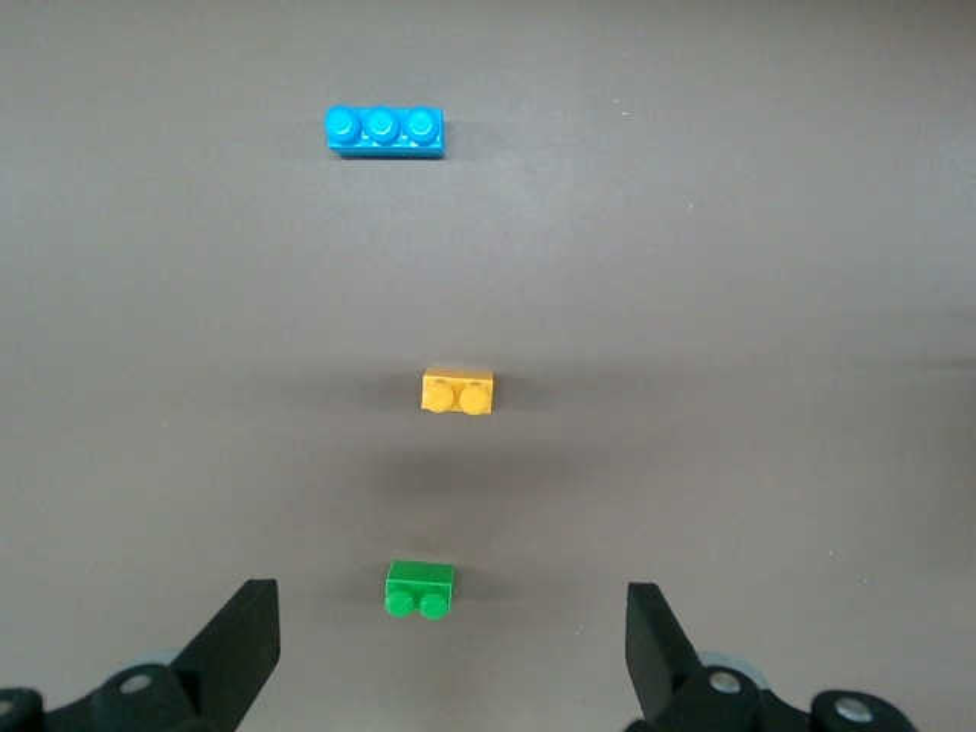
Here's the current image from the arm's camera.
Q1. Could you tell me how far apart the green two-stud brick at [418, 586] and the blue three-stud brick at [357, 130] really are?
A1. roughly 0.413 m

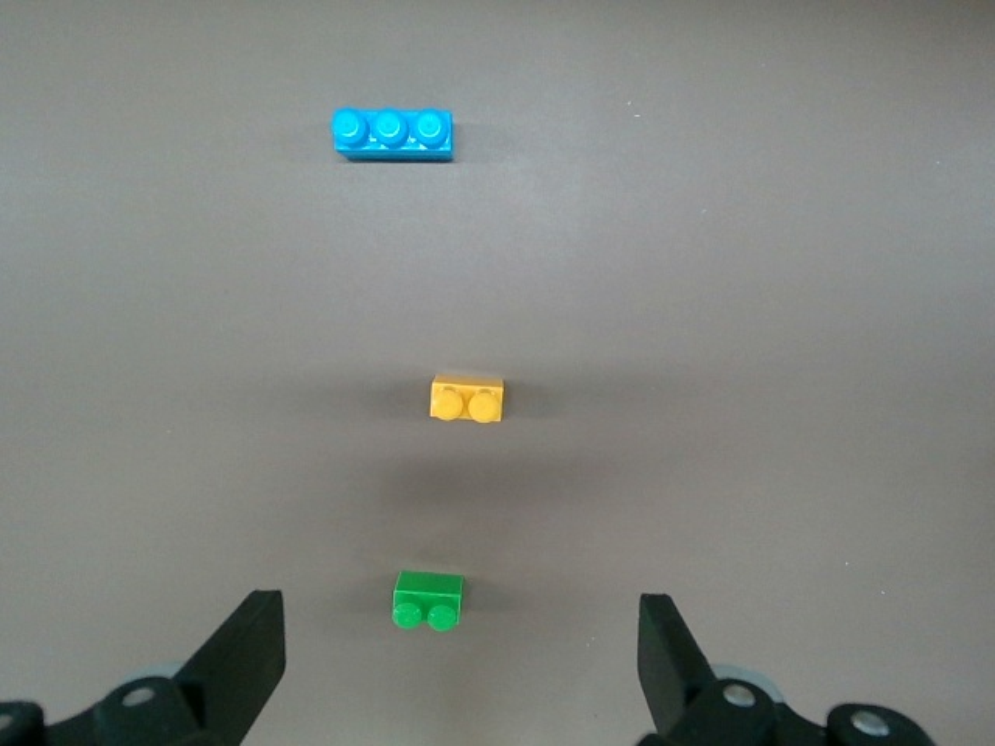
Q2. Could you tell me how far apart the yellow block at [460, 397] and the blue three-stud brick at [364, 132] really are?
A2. roughly 0.229 m

